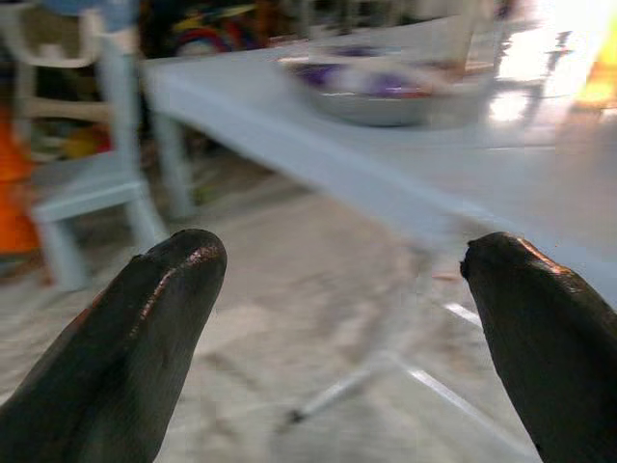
Q1. Estimate the distance between the camera and the point at (262,417).
A1. Looks like 85.6 cm.

Q2. farther from camera: the point at (48,219) than the point at (488,290)?
A2. yes

Q3. Measured from the camera, is the point at (247,404) farther than the point at (535,351)?
A3. yes

Q4. Are the camera and the point at (302,404) separated by more than 60 cm?
A4. yes

Q5. How far is the point at (238,423) from me, looking through this camera?
A5. 84.4 cm from the camera.

Q6. Between the point at (535,351) and the point at (302,404), what's the distance?
A6. It comes to 88.8 cm.

Q7. Give me the direct distance from the point at (48,219) to the point at (488,290).
A7. Roughly 116.3 cm in a straight line.

